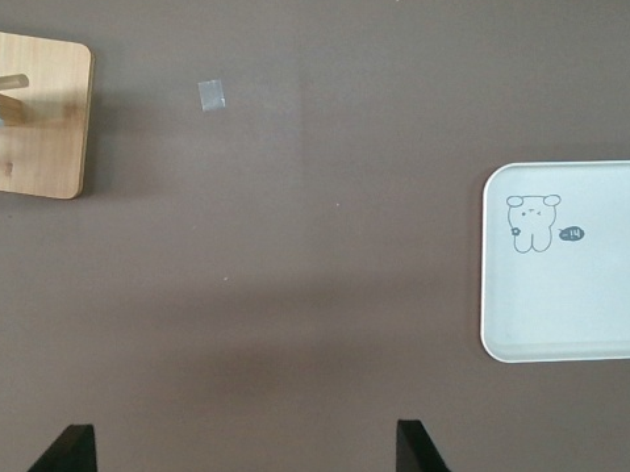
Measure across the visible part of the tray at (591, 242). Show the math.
True size ≈ 21.8 cm
Edge pixels: (589, 162), (589, 358)
Size in the image = 358 − 162 = 196 px
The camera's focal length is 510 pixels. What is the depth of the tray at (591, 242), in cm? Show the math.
Depth = focal length × true size / size in the image = 510 × 21.8 / 196 = 56.7 cm
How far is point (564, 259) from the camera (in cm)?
55.6
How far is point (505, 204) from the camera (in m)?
0.547
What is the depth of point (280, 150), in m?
0.537
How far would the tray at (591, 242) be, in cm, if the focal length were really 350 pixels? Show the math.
Depth = focal length × true size / size in the image = 350 × 21.8 / 196 = 38.9 cm
